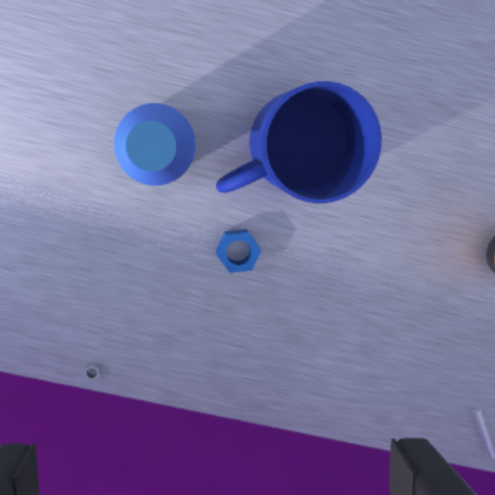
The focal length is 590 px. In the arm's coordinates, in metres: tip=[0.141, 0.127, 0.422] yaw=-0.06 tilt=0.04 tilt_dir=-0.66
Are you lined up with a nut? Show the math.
Nut: pixel (244, 263)
Where the gripper would land: (196, 227)
Error right in the picture ≈ 0.039 m
Error up in the picture ≈ -0.029 m
Picture right, in the arm's axes = (cos(yaw), sin(yaw)) = (cos(-0.06), sin(-0.06)) = (0.998, -0.060)
Picture up, in the arm's axes = (-sin(yaw), cos(yaw)) = (0.060, 0.998)
Move = error right * picture right + error up * picture up = 0.039 * (0.998, -0.060) + (-0.029) * (0.060, 0.998) = (0.037, -0.031) m
New position = tip + move = (0.141, 0.127) + (0.037, -0.031) = (0.178, 0.096) m
Length of the move = sqrt(0.037^2 + (-0.031)^2) = 0.048 m
Lined up (within 0.02 m)? 0.048 >= 0.02, so no
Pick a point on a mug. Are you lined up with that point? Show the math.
Mug: pixel (312, 143)
Where the gripper would land: (196, 227)
Error right in the picture ≈ 0.096 m
Error up in the picture ≈ 0.067 m
Picture right, in the arm's axes = (cos(yaw), sin(yaw)) = (cos(-0.06), sin(-0.06)) = (0.998, -0.060)
Picture up, in the arm's axes = (-sin(yaw), cos(yaw)) = (0.060, 0.998)
Move = error right * picture right + error up * picture up = 0.096 * (0.998, -0.060) + 0.067 * (0.060, 0.998) = (0.100, 0.061) m
New position = tip + move = (0.141, 0.127) + (0.100, 0.061) = (0.241, 0.188) m
Length of the move = sqrt(0.100^2 + 0.061^2) = 0.117 m
Lined up (within 0.02 m)? 0.117 >= 0.02, so no
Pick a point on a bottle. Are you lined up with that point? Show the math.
Bottle: pixel (154, 145)
Where the gripper would land: (196, 227)
Error right in the picture ≈ -0.024 m
Error up in the picture ≈ 0.071 m
Picture right, in the arm's axes = (cos(yaw), sin(yaw)) = (cos(-0.06), sin(-0.06)) = (0.998, -0.060)
Picture up, in the arm's axes = (-sin(yaw), cos(yaw)) = (0.060, 0.998)
Move = error right * picture right + error up * picture up = -0.024 * (0.998, -0.060) + 0.071 * (0.060, 0.998) = (-0.020, 0.072) m
New position = tip + move = (0.141, 0.127) + (-0.020, 0.072) = (0.121, 0.199) m
Length of the move = sqrt((-0.020)^2 + 0.072^2) = 0.075 m
Lined up (within 0.02 m)? 0.075 >= 0.02, so no
